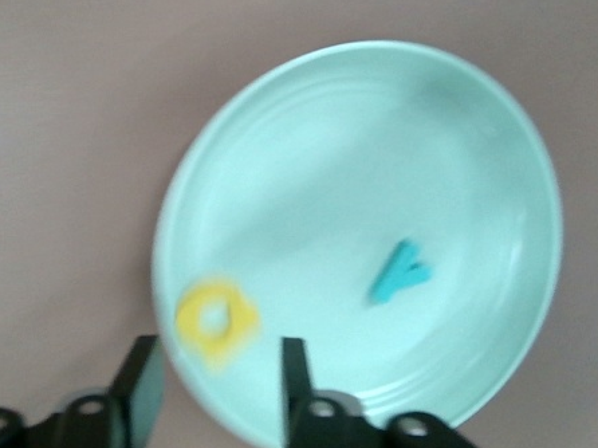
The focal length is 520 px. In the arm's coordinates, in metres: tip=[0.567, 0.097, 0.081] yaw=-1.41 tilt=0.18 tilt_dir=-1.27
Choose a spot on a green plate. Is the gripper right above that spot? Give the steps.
Green plate: at (360, 122)
Going straight down, the gripper lands at: (202, 298)
Offset right in the image ≈ 0.078 m
Offset up in the image ≈ 0.077 m
Image right, in the arm's axes = (cos(yaw), sin(yaw)) = (cos(-1.41), sin(-1.41)) = (0.160, -0.987)
Image up, in the arm's axes = (-sin(yaw), cos(yaw)) = (0.987, 0.160)
Move = offset right × image right + offset up × image up = 0.078 × (0.160, -0.987) + 0.077 × (0.987, 0.160) = (0.088, -0.065) m
Goal = tip + move = (0.567, 0.097) + (0.088, -0.065) = (0.655, 0.032) m
Distance to move = √(0.088² + (-0.065)²) = 0.109 m
Lined up (within 0.02 m)? 0.109 ≥ 0.02, so no
